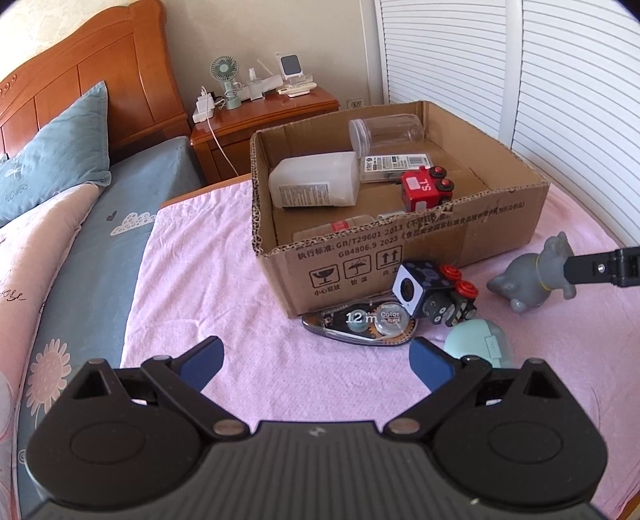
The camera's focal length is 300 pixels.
The toy cube car at pixel column 434, row 290 is it farther from camera than the jar at pixel column 386, row 130? Return a boolean.

false

If I'm looking through this camera, how far away is the round case at pixel column 480, row 346?

The camera is separated from the round case at pixel column 480, row 346 by 173mm.

How far from the camera would you say the bedsheet at pixel column 92, row 256 is?

The bedsheet at pixel column 92, row 256 lies at roughly 510mm from the camera.

From the camera, how far is the bottle at pixel column 315, row 186?

In this image, the depth of the bottle at pixel column 315, row 186 is roughly 275mm.

What's the camera's distance to the toy train at pixel column 425, row 188?

The toy train at pixel column 425, row 188 sits 259mm from the camera.

